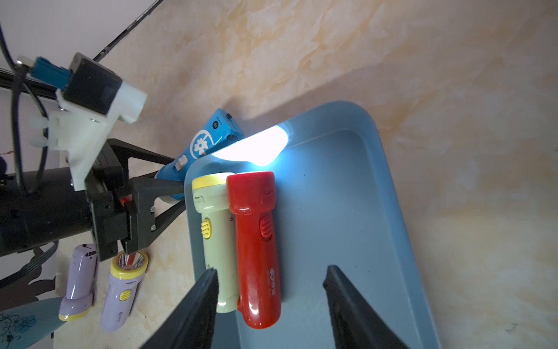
Camera-frame coordinates of the red flashlight (x right, y down, z forward), in inches?
Answer: [-0.7, 0.6, 6.6]
